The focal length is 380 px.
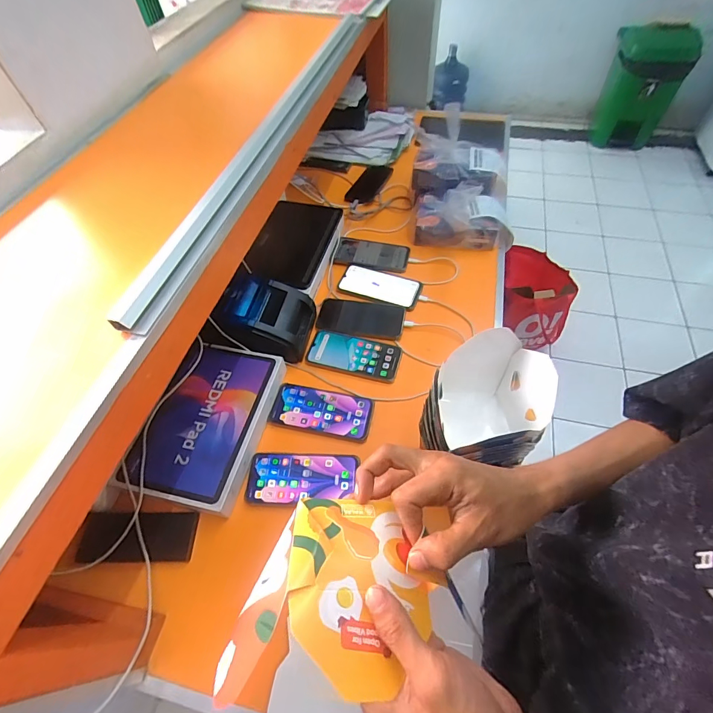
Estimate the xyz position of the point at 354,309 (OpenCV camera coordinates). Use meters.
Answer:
(-0.004, -0.097, 0.790)

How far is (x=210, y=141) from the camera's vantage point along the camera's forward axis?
1.137 metres

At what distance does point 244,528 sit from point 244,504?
0.107ft

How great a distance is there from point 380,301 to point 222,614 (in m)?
0.588

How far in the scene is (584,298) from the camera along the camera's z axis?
1958mm

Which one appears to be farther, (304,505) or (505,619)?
(505,619)

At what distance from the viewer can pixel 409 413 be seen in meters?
0.658

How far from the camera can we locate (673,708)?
21.0 cm

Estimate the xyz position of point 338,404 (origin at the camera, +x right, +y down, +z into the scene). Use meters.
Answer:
(-0.031, 0.083, 0.660)

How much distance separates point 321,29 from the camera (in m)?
0.895

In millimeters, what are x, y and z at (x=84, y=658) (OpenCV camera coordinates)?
(-261, 289, 366)

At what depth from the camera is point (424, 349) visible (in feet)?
2.389

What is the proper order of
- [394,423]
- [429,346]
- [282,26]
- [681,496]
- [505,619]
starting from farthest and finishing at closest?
[282,26] > [429,346] > [394,423] > [505,619] > [681,496]

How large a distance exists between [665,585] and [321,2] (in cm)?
122.5

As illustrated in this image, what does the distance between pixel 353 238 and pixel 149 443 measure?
0.608 meters

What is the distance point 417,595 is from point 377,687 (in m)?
0.058

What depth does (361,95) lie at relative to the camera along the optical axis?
1.148 m

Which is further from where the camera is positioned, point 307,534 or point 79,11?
point 79,11

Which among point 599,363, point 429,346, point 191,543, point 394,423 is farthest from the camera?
point 599,363

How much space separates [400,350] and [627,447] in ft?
1.403

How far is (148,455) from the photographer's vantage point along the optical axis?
0.582 metres

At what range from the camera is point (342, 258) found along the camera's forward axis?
861 mm

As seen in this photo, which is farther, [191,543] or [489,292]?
[489,292]
